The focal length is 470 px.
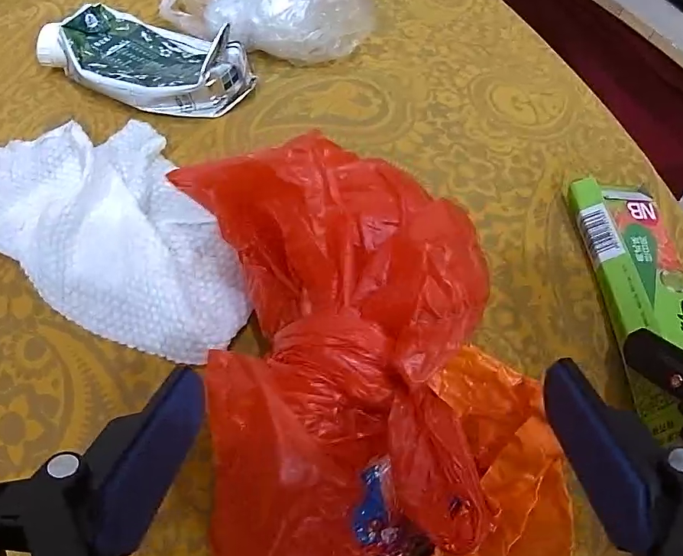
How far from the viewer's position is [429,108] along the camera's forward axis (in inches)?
10.48

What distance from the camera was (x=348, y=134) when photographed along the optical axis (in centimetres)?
24.0

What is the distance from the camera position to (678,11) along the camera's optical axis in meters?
0.46

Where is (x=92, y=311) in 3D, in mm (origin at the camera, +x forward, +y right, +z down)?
(171, -101, 15)

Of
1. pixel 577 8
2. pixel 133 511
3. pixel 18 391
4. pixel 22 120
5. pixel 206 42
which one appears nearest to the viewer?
pixel 133 511

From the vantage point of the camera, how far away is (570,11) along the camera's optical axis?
491 millimetres

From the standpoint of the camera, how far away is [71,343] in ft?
0.55

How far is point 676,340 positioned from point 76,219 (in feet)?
0.90

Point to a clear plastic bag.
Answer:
(293, 17)

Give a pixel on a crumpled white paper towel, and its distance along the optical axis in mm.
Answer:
(102, 242), 178 mm

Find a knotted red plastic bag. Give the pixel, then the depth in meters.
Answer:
(354, 288), 0.134 meters

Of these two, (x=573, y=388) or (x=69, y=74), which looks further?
(x=69, y=74)

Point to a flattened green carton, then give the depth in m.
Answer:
[140,59], 0.229 m

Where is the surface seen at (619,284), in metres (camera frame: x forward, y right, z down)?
(0.199, 0.133, 0.005)

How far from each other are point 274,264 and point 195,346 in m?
0.05

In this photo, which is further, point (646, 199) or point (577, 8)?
point (577, 8)

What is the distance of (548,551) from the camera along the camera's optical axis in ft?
0.45

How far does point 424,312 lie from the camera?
0.428ft

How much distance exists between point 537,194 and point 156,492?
236 millimetres

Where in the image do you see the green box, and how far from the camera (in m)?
[637, 258], 0.202 m

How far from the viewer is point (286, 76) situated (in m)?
0.26

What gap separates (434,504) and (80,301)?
0.15 m
